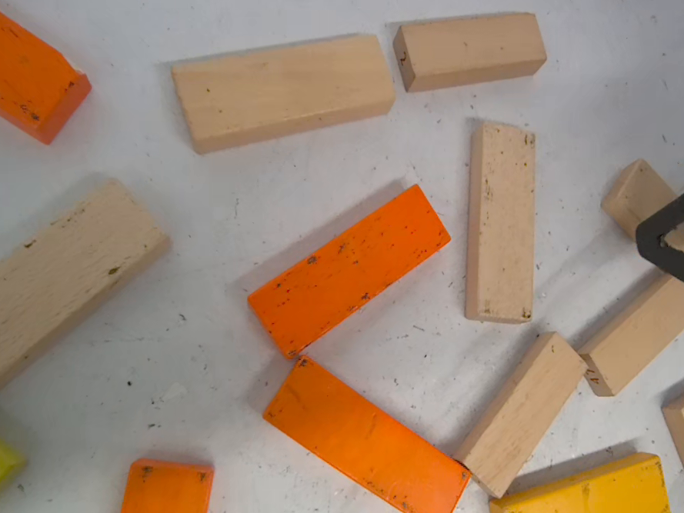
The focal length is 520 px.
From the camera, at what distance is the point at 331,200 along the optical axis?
0.24 metres

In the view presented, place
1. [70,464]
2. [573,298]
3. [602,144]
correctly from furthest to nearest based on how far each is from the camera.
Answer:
[602,144], [573,298], [70,464]

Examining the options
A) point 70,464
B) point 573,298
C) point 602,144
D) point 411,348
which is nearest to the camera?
point 70,464

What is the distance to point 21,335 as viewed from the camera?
0.636 ft

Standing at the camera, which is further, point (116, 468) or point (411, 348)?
point (411, 348)

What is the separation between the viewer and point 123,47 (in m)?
0.24

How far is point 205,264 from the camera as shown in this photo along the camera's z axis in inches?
8.86

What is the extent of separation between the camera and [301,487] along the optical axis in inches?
8.34

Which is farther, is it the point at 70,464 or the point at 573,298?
the point at 573,298

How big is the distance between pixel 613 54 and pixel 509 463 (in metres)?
0.22

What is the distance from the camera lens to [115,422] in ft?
0.67

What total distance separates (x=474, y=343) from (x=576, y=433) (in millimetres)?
70

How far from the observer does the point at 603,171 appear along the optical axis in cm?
27.4

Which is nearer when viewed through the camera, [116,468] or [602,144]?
[116,468]

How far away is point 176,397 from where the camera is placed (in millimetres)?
211

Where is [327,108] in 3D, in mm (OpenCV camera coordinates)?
(-4, -58, 235)

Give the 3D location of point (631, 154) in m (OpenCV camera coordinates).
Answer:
(0.162, -0.052, 0.280)

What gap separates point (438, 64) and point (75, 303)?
0.592 ft

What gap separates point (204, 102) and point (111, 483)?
0.14m

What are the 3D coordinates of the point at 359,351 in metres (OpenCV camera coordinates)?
(0.009, 0.040, 0.229)

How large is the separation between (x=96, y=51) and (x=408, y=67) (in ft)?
0.43

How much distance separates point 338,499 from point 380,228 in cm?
11.1

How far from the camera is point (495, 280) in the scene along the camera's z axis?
0.23 m
